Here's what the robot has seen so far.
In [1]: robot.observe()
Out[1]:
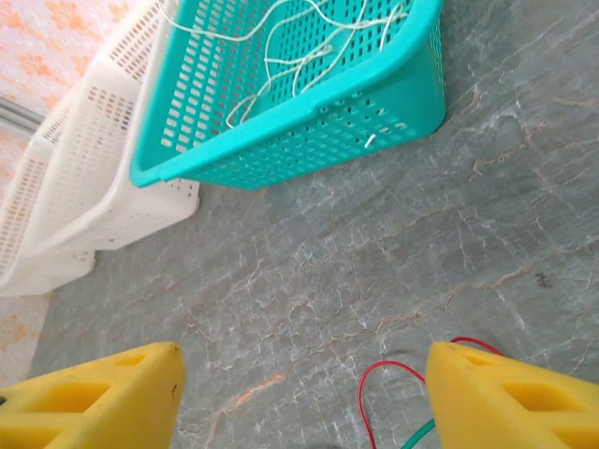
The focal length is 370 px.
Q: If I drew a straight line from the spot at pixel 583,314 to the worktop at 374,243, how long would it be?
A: 4.7 inches
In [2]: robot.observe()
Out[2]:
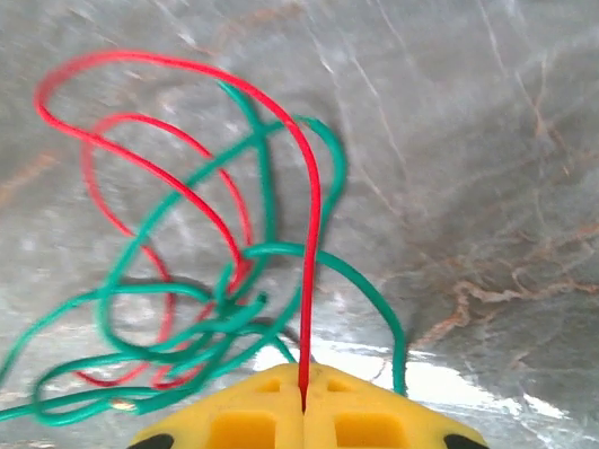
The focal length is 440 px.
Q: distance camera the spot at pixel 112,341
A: 6.5 inches
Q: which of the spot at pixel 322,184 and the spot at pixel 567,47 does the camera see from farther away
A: the spot at pixel 322,184
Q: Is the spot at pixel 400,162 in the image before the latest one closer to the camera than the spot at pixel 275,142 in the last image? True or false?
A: false
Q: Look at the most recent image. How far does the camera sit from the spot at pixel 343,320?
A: 4.9 inches
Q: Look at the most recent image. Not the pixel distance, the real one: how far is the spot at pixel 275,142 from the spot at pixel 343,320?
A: 2.1 inches
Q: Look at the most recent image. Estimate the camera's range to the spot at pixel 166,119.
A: 5.6 inches
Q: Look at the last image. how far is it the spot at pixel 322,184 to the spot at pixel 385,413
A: 2.6 inches
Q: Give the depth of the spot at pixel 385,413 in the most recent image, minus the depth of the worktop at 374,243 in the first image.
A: -7.0 inches
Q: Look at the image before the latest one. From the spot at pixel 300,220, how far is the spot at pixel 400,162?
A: 3.7 inches
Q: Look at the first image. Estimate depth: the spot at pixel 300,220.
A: 12.0 inches
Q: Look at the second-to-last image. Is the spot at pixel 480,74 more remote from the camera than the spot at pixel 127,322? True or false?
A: false
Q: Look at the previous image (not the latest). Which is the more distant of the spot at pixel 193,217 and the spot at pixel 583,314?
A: the spot at pixel 193,217
